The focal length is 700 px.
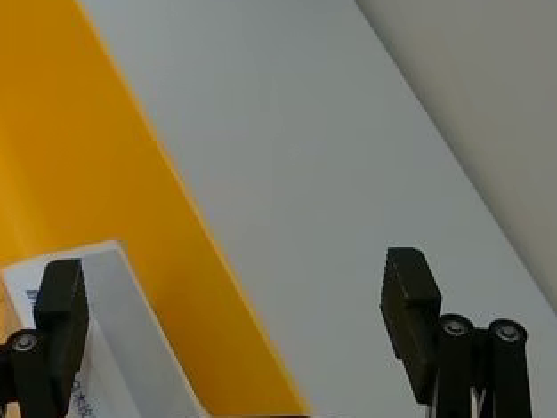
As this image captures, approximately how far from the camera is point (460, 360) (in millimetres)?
152

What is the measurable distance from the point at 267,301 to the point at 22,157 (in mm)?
134

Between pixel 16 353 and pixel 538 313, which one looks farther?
pixel 538 313

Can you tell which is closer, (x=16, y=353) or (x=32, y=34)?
(x=16, y=353)

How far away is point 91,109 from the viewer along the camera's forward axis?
0.832 feet

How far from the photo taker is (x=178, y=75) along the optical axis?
0.408m

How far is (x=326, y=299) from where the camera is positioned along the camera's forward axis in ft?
1.165

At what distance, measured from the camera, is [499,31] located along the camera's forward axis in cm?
44.2

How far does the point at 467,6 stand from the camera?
463 mm

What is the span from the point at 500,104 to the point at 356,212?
12.4 cm

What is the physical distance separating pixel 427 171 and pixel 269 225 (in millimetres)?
132

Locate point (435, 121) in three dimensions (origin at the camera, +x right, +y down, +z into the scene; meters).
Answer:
(0.107, -0.061, 0.495)

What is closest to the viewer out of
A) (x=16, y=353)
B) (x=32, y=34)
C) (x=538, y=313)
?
(x=16, y=353)

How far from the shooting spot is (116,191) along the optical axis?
0.252 metres

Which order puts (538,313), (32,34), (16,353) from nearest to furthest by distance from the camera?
(16,353), (32,34), (538,313)

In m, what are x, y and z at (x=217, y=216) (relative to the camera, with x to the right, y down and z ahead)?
(-0.032, 0.004, 0.359)

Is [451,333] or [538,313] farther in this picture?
[538,313]

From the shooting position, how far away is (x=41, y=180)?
0.298 meters

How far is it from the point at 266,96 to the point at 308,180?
0.064 m

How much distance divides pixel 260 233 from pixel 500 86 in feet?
0.625

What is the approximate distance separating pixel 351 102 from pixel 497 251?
0.426ft

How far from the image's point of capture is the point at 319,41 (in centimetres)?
48.4

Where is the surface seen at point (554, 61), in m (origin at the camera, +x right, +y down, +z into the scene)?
(0.157, -0.085, 0.412)
